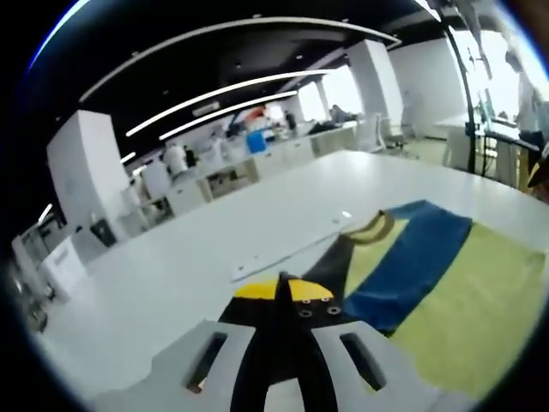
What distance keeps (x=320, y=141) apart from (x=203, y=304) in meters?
3.011

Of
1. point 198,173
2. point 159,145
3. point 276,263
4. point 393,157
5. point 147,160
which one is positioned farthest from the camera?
point 159,145

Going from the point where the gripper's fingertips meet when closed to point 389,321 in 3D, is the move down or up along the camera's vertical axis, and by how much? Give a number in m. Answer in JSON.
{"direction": "down", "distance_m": 0.093}

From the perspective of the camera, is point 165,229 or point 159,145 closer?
point 165,229

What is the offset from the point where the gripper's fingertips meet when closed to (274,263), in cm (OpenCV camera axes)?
(-1.1, 6.8, 21.2)

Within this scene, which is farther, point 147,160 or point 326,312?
point 147,160

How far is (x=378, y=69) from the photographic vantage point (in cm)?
279.1

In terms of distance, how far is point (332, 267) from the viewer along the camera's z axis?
0.896 ft

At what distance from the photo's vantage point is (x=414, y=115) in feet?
10.107

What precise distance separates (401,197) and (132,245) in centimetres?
107.9

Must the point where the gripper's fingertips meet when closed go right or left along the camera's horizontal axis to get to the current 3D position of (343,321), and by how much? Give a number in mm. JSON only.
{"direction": "right", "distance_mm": 28}

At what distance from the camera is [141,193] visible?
6.075 feet

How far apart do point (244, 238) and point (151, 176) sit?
1.995 meters

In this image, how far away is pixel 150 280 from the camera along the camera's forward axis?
373 mm

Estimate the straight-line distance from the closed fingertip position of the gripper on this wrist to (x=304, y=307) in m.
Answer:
0.053

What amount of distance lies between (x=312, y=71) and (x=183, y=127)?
177.51 inches

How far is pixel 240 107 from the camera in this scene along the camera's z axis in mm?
5399

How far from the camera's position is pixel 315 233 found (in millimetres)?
388

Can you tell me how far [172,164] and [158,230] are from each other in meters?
3.650

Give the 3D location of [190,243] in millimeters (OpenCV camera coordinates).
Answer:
(-287, 130, 513)

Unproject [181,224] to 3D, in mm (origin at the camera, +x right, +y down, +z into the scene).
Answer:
(-427, 96, 694)

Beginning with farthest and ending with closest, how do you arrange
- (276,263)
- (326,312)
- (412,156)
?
(412,156) → (276,263) → (326,312)

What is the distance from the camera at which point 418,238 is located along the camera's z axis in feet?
0.827

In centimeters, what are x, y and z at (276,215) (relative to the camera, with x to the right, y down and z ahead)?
(-1.3, 3.7, 52.1)

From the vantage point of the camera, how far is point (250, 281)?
1.018 feet

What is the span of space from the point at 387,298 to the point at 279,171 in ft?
7.092

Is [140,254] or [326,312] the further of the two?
[140,254]
